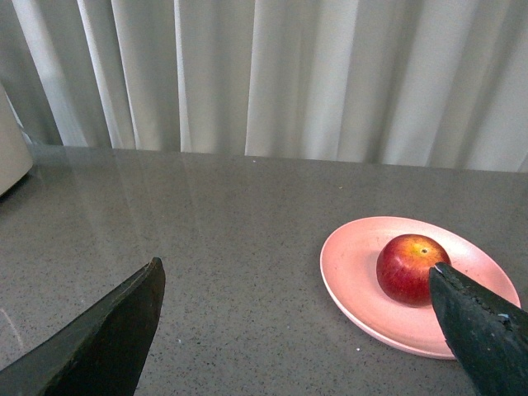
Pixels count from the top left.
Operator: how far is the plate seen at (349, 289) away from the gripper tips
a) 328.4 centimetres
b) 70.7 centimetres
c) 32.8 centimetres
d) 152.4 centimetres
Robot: c) 32.8 centimetres
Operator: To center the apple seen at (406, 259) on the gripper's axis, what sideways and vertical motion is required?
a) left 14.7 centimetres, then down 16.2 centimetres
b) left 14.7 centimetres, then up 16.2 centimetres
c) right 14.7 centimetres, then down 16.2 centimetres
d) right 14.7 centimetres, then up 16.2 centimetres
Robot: c) right 14.7 centimetres, then down 16.2 centimetres
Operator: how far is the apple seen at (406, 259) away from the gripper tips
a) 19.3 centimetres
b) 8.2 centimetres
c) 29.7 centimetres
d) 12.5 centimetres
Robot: c) 29.7 centimetres
